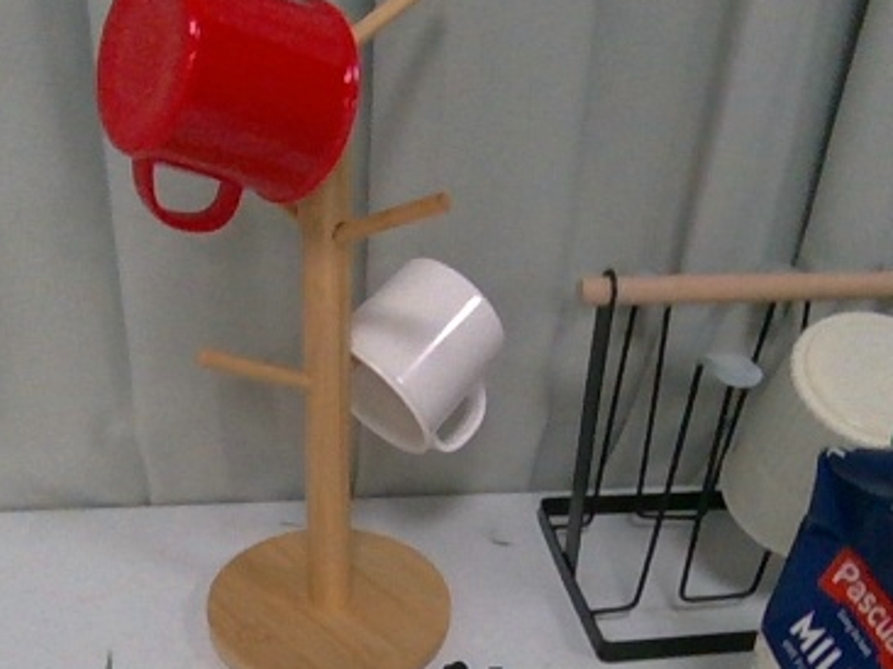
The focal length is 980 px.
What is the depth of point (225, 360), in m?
0.397
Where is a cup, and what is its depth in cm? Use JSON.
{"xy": [228, 81], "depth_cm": 32.0}
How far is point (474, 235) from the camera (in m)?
0.490
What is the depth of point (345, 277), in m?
0.407
